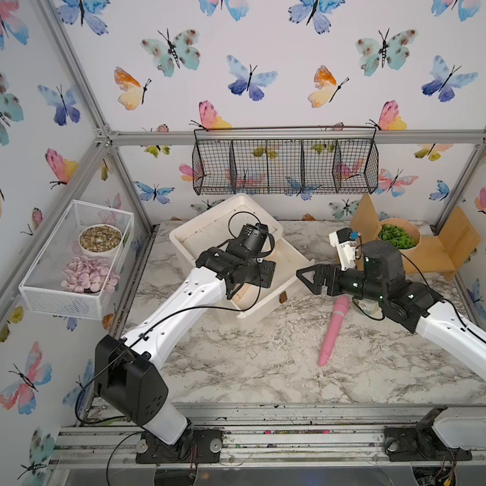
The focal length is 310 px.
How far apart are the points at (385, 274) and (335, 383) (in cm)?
43.4
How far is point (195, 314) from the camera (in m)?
0.511
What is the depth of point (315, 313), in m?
0.994
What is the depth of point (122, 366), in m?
0.484
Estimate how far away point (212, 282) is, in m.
0.524
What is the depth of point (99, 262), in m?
0.672
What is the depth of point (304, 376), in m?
0.863
